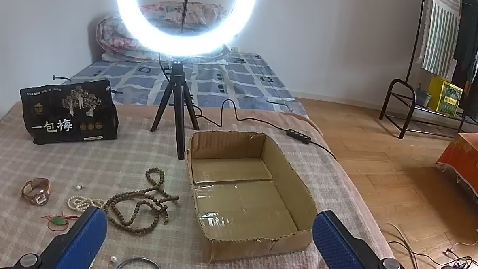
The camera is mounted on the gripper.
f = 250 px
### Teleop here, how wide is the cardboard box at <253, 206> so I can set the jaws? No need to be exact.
Approximately 18cm.

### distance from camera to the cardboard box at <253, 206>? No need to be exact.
Approximately 41cm.

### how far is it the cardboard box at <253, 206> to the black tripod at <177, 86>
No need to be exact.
Approximately 29cm.

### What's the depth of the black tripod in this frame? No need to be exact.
Approximately 52cm.

